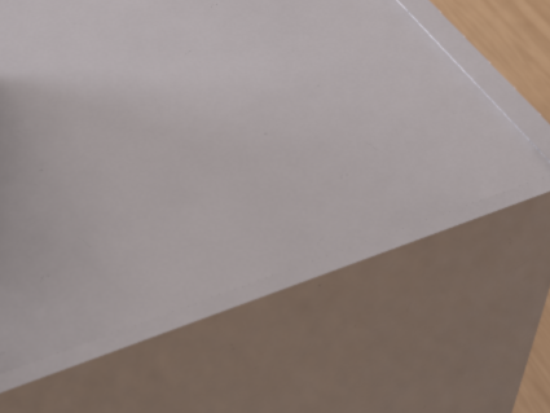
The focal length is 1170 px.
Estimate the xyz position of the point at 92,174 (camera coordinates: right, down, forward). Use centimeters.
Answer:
(-3.9, -0.7, 25.0)

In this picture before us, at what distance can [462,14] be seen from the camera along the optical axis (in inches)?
113.62

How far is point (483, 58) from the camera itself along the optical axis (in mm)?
280

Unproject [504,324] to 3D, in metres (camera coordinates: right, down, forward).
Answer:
(0.055, 0.028, 0.281)

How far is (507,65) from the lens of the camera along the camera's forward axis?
2.754 m

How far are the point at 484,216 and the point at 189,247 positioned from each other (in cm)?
6.2

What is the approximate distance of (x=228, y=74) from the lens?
0.274 m

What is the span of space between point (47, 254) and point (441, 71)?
0.341 ft

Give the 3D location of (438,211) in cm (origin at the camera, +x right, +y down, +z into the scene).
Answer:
(3.4, 0.1, 24.5)

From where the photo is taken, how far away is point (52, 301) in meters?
0.226

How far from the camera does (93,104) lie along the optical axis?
0.872ft

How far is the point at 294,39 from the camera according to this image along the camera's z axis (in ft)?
0.933

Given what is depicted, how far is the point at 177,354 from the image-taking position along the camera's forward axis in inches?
8.97

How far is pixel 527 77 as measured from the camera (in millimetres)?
2726
